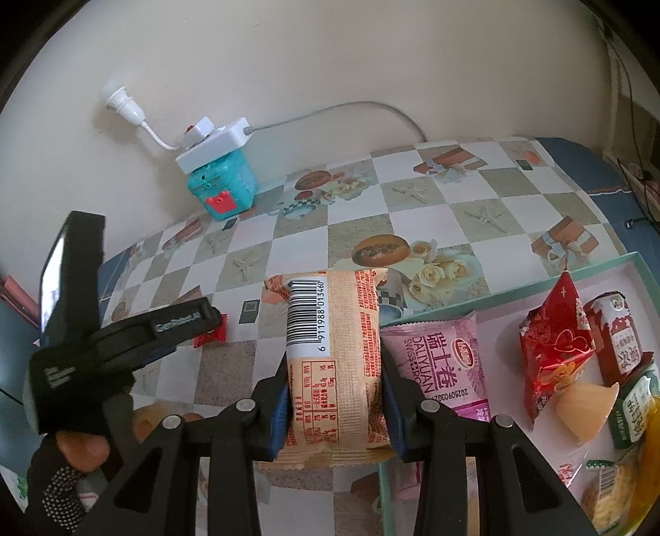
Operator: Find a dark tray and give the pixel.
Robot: I can't tell, because I don't see any dark tray.
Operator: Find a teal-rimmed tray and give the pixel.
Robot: (502,337)
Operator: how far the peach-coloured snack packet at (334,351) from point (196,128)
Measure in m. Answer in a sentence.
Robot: My estimate is 0.32 m.
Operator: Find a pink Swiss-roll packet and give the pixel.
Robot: (437,363)
